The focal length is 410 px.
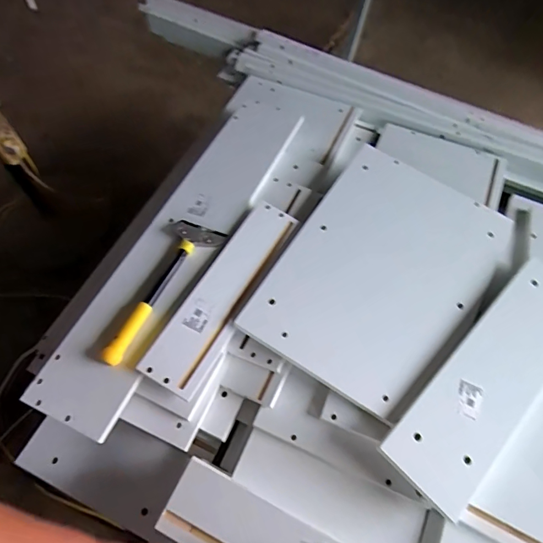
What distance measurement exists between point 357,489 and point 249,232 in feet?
1.537

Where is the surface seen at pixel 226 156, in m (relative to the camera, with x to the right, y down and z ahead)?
(-0.100, -0.253, 0.913)

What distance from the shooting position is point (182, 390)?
25.70 inches

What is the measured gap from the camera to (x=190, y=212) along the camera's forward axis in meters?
0.819

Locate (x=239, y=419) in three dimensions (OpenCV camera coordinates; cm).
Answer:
(-5.8, 26.8, 75.1)

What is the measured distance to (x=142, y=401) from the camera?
67.6cm

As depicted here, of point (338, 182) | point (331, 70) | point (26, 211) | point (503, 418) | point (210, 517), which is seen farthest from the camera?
point (26, 211)

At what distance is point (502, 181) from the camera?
963 millimetres

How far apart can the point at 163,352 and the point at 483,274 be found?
60.6 centimetres

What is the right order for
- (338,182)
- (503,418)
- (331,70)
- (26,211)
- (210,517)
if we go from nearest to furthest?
1. (210,517)
2. (503,418)
3. (338,182)
4. (331,70)
5. (26,211)

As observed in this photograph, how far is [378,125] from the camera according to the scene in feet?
3.357

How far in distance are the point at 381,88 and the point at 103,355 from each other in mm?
908

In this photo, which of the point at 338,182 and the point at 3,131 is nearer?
the point at 338,182

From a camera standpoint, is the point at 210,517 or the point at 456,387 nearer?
the point at 210,517

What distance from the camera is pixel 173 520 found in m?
0.585

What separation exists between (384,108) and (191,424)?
0.852 m

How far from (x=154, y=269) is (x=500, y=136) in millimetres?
883

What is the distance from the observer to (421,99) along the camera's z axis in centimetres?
104.7

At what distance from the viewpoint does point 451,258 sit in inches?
32.05

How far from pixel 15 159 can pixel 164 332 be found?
891 mm

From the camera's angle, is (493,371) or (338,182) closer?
(493,371)

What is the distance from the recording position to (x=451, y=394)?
65.8 cm

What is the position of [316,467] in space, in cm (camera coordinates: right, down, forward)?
(7.3, 31.3, 66.2)
